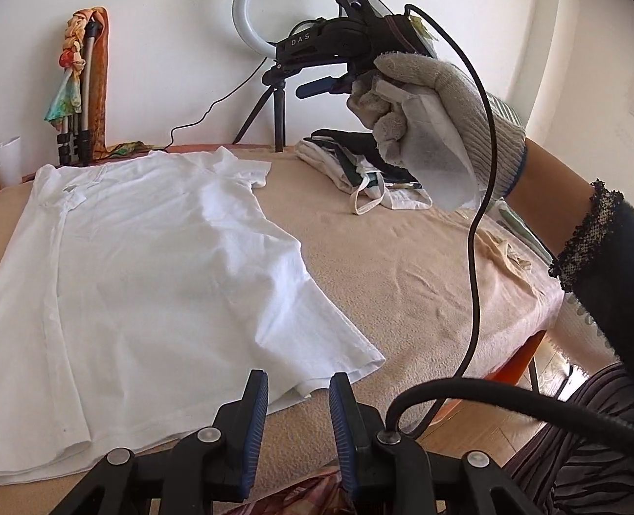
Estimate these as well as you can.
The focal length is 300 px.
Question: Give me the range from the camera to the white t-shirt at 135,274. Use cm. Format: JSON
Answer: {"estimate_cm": 22.6}

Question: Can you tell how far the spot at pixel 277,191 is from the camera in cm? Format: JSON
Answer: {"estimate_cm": 44.7}

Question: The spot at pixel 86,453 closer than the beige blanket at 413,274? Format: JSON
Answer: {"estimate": true}

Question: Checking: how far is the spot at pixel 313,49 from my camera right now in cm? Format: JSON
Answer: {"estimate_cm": 21.9}

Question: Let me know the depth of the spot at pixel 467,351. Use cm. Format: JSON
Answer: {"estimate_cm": 25.5}

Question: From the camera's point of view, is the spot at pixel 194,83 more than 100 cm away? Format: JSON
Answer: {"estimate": false}

